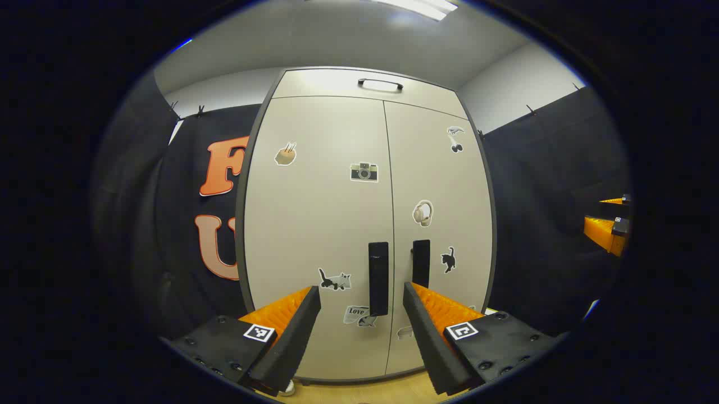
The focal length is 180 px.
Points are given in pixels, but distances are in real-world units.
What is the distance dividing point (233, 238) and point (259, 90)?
1526 mm

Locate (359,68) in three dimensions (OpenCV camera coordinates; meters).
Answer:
(0.001, -0.454, 0.383)

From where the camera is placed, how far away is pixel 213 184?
0.599m

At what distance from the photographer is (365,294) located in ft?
0.855

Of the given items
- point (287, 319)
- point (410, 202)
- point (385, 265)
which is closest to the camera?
point (287, 319)

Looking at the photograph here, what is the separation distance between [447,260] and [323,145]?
1.055 ft

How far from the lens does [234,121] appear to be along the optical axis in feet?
2.265

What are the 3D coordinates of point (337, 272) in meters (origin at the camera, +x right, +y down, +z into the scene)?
(-0.033, 0.121, 0.261)

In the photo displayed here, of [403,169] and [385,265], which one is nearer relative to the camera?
[385,265]

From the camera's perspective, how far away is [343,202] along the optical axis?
27.9 cm

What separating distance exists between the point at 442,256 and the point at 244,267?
34.1 centimetres

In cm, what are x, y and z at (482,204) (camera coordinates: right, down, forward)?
(26.3, 0.1, 31.6)

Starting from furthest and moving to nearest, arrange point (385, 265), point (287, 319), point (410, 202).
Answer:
point (410, 202) > point (385, 265) > point (287, 319)

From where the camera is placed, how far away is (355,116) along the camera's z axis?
32.1cm

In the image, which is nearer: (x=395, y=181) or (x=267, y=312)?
(x=267, y=312)

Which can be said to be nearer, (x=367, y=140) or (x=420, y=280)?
(x=420, y=280)

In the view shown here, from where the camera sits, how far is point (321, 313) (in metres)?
0.245

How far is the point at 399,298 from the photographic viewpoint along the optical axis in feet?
0.871

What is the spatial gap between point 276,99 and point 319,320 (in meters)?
0.515

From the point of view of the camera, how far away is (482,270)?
290 millimetres

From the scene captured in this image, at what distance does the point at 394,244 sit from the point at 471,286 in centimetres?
21.1

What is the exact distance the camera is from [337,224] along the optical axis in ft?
0.894

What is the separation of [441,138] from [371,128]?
0.510ft
